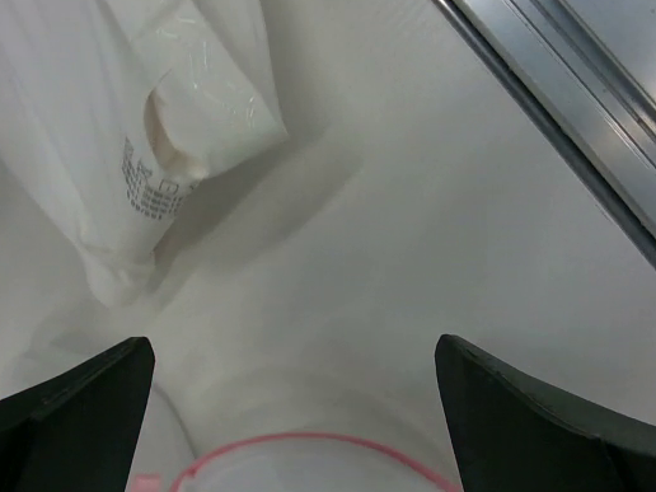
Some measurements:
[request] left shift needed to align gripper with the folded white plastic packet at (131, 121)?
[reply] yes
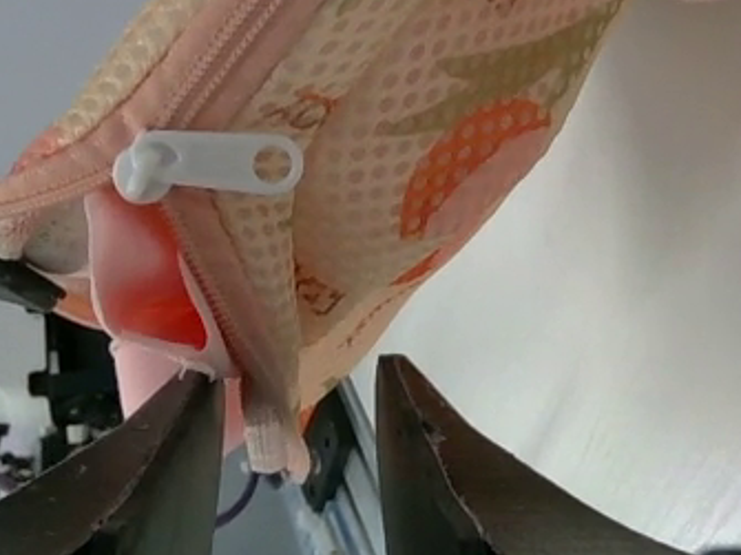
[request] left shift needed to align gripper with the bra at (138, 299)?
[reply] yes
